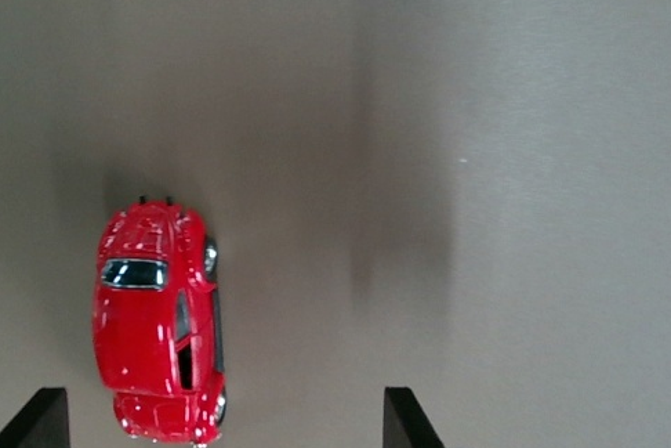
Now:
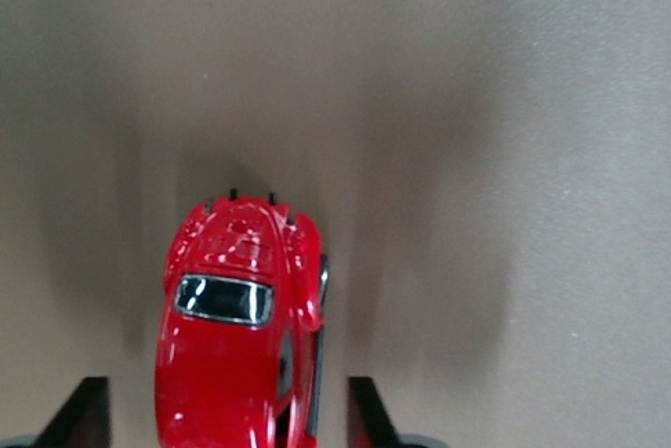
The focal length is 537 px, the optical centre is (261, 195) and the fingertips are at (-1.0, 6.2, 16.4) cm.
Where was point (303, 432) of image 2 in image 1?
[209, 363]
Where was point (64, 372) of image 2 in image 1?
[37, 341]
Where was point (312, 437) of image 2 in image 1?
[218, 371]
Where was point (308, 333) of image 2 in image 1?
[202, 294]
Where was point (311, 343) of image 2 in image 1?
[206, 300]
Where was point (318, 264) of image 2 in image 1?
[202, 244]
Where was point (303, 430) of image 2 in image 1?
[209, 362]
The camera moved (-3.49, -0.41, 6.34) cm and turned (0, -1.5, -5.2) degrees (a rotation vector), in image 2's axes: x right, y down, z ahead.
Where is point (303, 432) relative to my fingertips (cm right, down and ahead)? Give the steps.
Same point in image 1: (209, 363)
Lens distortion: small
With the camera's turn undone = (209, 363) rotated by (0, 1.5, 5.2) degrees = (208, 358)
Disparity in x = 208 - 303 = -95 px
Pixels from centre = 208 - 261 = -53 px
Depth = (focal length · move right - pixels from centre · move ahead) / disparity = (537 · (-3.49) - (-53) · 6.34) / (-95) = (-1874.13 - (-336.02)) / (-95) = -1538.11 / (-95) = 16.2 cm
Right of the camera = (x - centre x) · depth / focal length = (303 - 261) · 16.2 / 537 = 1.3 cm
Down from the camera = (y - centre y) · depth / focal length = (432 - 195) · 16.2 / 537 = 7.1 cm
Offset = (right, down, depth) - fingertips = (1.3, 7.1, 16.2) - (-1.0, 6.2, 16.4) = (2.3, 0.9, -0.2) cm
Is that point where the fingertips would close? maybe
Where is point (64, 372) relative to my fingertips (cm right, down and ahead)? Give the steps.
Same point in image 1: (37, 341)
Lens distortion: small
With the camera's turn undone = (37, 341) rotated by (0, 1.5, 5.2) degrees = (41, 319)
Disparity in y = 319 - 372 = -53 px
Pixels from centre = 319 - 195 = 124 px
Depth = (focal length · move down - pixels from centre · move ahead) / disparity = (537 · (-0.41) - 124 · 6.34) / (-53) = (-220.17 - 786.16) / (-53) = -1006.33 / (-53) = 19.0 cm
Right of the camera = (x - centre x) · depth / focal length = (64 - 261) · 19.0 / 537 = -7.0 cm
Down from the camera = (y - centre y) · depth / focal length = (372 - 195) · 19.0 / 537 = 6.3 cm
Offset = (right, down, depth) - fingertips = (-7.0, 6.3, 19.0) - (-1.0, 6.2, 16.4) = (-6.0, 0.1, 2.6) cm
Is that point where the fingertips would close? no
